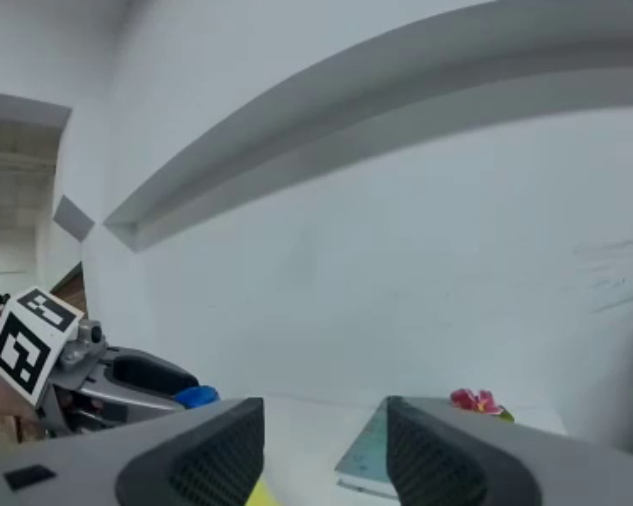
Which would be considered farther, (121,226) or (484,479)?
(121,226)

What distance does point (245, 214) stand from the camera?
0.734 meters

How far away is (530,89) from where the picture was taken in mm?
375

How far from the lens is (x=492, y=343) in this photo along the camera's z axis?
0.416 metres

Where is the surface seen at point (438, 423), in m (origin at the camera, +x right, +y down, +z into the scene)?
(0.043, 0.059, 0.073)

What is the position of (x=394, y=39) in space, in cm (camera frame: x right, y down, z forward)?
(13.5, -38.4, 38.1)

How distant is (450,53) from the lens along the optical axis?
16.09 inches

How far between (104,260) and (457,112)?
1415 mm

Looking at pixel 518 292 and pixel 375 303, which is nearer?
pixel 518 292

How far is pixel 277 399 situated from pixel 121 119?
128.8cm

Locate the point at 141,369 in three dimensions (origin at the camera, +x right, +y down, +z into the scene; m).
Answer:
(-0.198, 0.127, 0.240)

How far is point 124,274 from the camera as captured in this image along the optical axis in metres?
1.064

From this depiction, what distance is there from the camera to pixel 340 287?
22.93 inches

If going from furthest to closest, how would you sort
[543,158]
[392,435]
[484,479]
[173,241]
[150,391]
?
[173,241] > [543,158] > [150,391] > [392,435] > [484,479]

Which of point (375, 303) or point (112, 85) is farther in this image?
point (112, 85)

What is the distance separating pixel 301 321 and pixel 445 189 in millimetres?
453

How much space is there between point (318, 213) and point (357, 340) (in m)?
0.313

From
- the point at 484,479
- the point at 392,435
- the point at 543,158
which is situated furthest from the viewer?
the point at 543,158

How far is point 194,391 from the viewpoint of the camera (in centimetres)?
21.9

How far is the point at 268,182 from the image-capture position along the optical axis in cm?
69.0

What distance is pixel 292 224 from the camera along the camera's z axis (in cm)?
64.9

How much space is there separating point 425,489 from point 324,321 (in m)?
0.544

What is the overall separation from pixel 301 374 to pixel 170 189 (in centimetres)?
77.6
